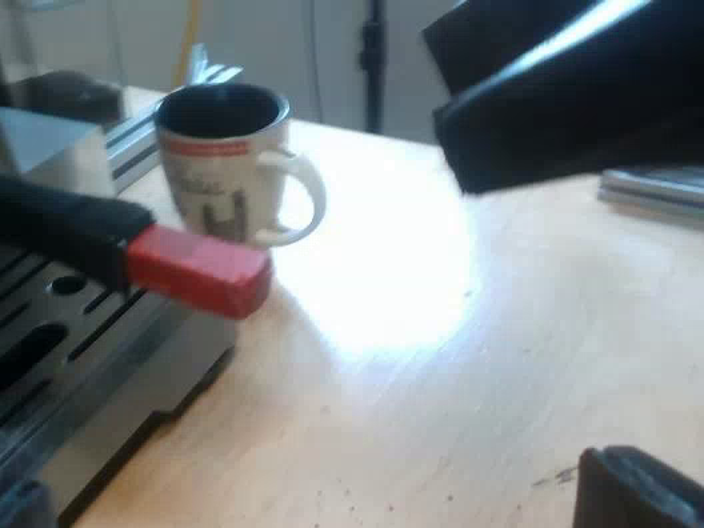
If one arm comes in from the left edge of the photo and another from the right, which arm is nearer to the mug near x=230, y=166, left or right?
left

Panning which way, right or left, would carry the mug near x=230, y=166 out of view before it ever reaches the centre?
right

